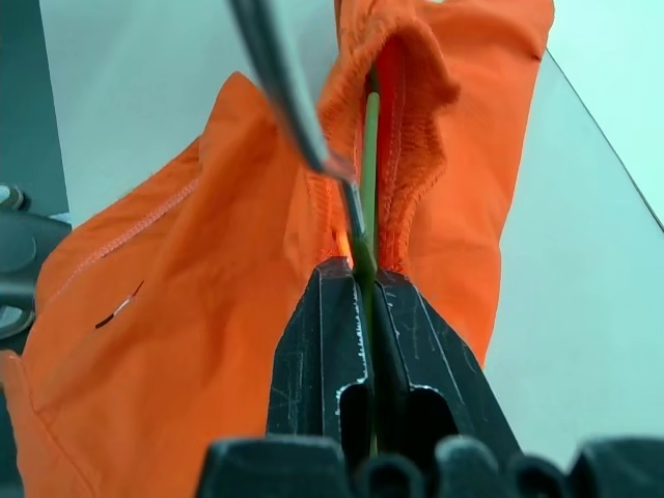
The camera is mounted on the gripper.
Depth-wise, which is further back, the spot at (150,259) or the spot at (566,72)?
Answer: The spot at (566,72).
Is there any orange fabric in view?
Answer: Yes, there is a large piece of orange fabric.
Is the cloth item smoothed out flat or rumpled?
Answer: It is rumpled, with folds and creases.
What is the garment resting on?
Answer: The garment is resting on a pale, flat surface.
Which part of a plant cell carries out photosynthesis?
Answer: The chloroplast
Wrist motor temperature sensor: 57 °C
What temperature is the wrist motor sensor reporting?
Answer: 57 °C
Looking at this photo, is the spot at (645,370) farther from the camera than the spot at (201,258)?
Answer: Yes.
